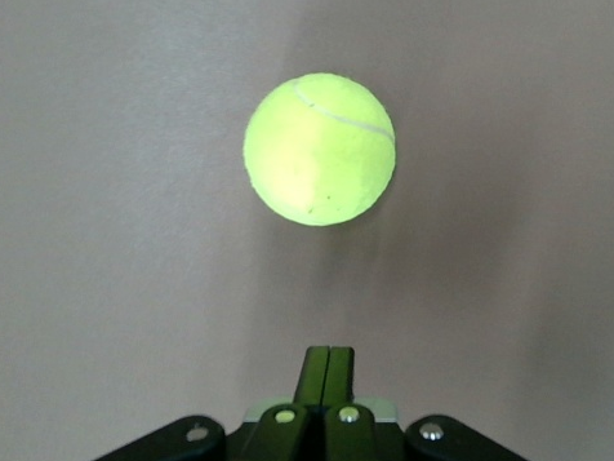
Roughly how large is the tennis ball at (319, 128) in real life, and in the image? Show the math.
Actual size ≈ 6.3 cm
Endpoints: (319, 74), (319, 225)
Size in the image = 225 - 74 = 151 px
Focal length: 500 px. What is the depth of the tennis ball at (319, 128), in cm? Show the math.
Depth = focal length * actual size / size in the image = 500 * 6.3 / 151 = 20.9 cm
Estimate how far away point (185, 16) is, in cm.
23.6
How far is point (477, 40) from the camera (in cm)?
25.5
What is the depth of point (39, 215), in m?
0.236
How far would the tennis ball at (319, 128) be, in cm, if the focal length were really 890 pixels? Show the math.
Depth = focal length * actual size / size in the image = 890 * 6.3 / 151 = 37.1 cm
